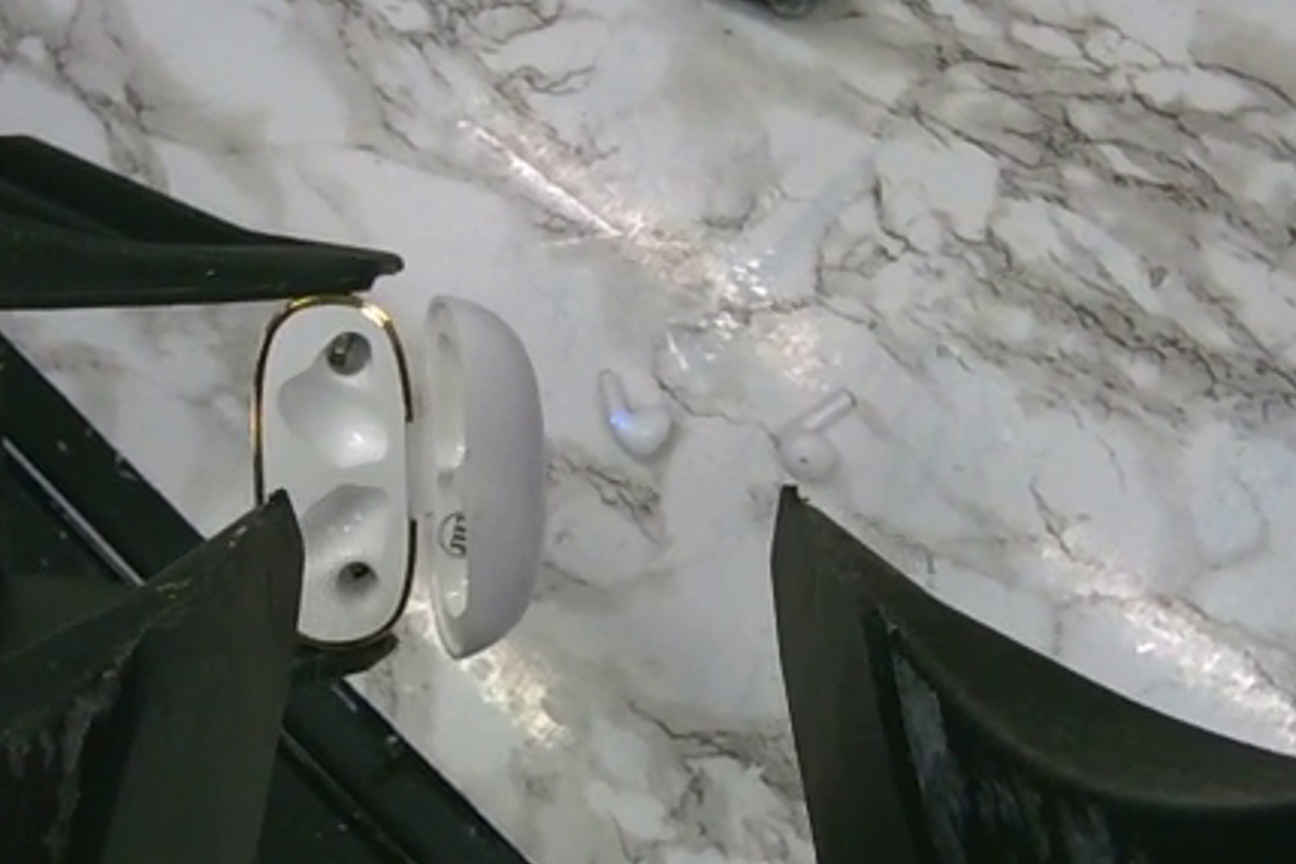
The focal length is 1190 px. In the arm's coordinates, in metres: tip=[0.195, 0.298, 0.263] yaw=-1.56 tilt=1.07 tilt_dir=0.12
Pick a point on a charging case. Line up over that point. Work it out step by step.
Charging case: at (403, 445)
Where the gripper would land: (706, 576)
Gap right in the image ≈ -0.025 m
Gap up in the image ≈ 0.014 m
Image right, in the arm's axes = (cos(yaw), sin(yaw)) = (cos(-1.56), sin(-1.56)) = (0.011, -1.000)
Image up, in the arm's axes = (-sin(yaw), cos(yaw)) = (1.000, 0.011)
Move = gap right * image right + gap up * image up = -0.025 * (0.011, -1.000) + 0.014 * (1.000, 0.011) = (0.014, 0.025) m
New position = tip + move = (0.195, 0.298) + (0.014, 0.025) = (0.209, 0.323) m
Length of the move = sqrt(0.014^2 + 0.025^2) = 0.029 m
Lined up before the move (within 0.02 m)? 0.029 >= 0.02, so no
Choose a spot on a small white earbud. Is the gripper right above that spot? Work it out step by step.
Small white earbud: at (644, 427)
Where the gripper would land: (706, 576)
Gap right in the image ≈ -0.018 m
Gap up in the image ≈ 0.048 m
Image right, in the arm's axes = (cos(yaw), sin(yaw)) = (cos(-1.56), sin(-1.56)) = (0.011, -1.000)
Image up, in the arm's axes = (-sin(yaw), cos(yaw)) = (1.000, 0.011)
Move = gap right * image right + gap up * image up = -0.018 * (0.011, -1.000) + 0.048 * (1.000, 0.011) = (0.048, 0.019) m
New position = tip + move = (0.195, 0.298) + (0.048, 0.019) = (0.243, 0.317) m
Length of the move = sqrt(0.048^2 + 0.019^2) = 0.052 m
Lined up (within 0.02 m)? 0.052 >= 0.02, so no
